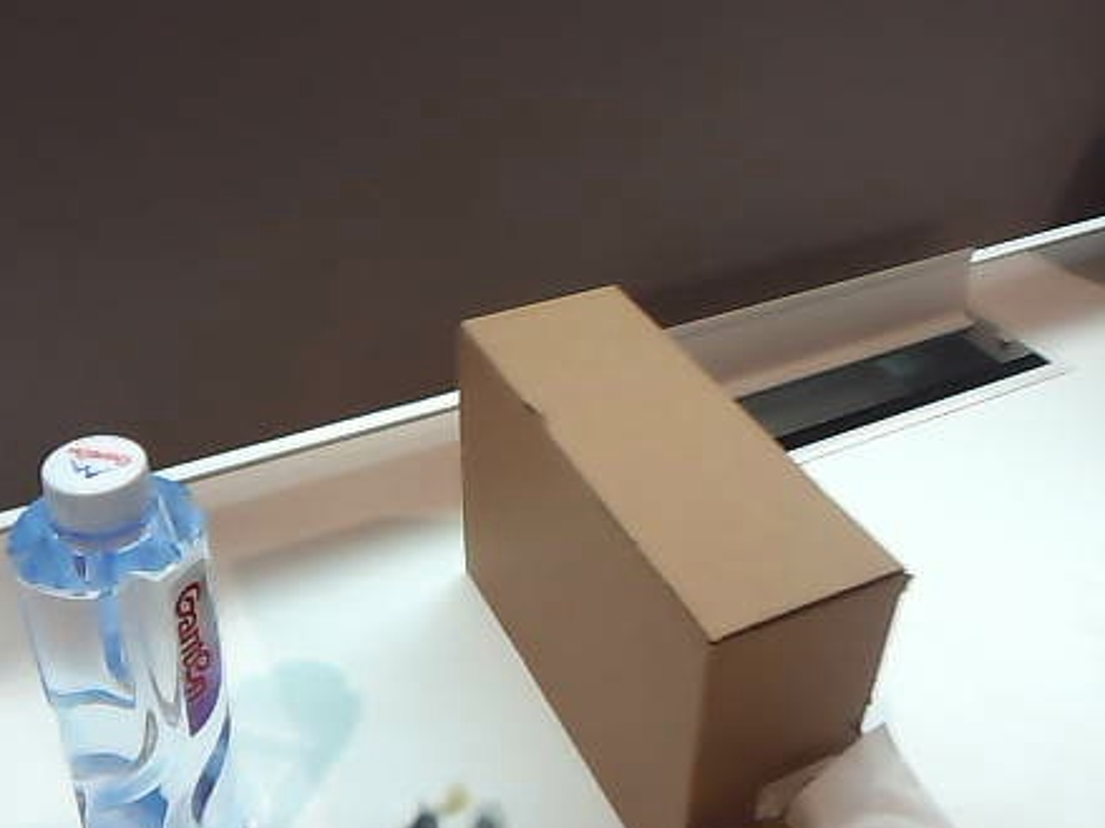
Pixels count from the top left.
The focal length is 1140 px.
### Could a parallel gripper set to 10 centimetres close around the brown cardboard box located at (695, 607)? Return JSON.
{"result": false}

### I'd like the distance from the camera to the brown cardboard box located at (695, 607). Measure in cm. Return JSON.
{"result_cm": 41.8}

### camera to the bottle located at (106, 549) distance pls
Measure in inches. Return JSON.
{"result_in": 14.8}

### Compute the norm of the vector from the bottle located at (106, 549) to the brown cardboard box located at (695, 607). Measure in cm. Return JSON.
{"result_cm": 20.4}

